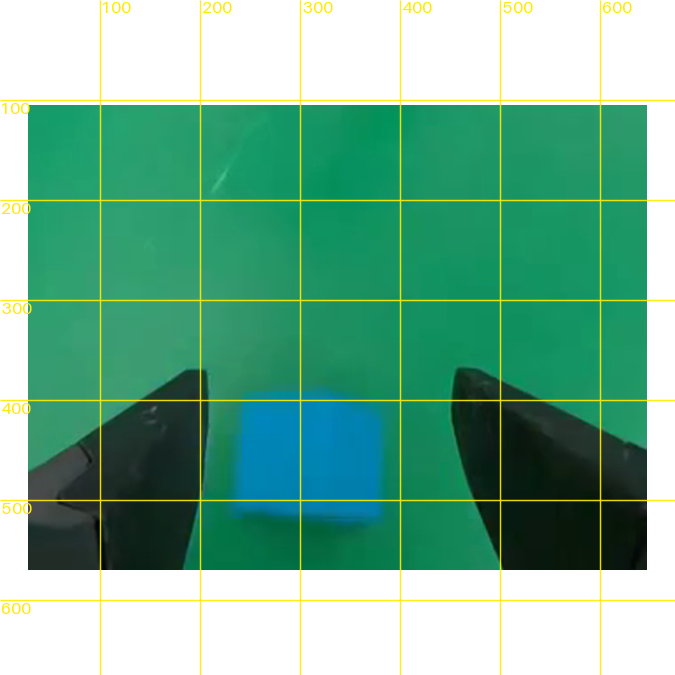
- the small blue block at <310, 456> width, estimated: 0.036 m
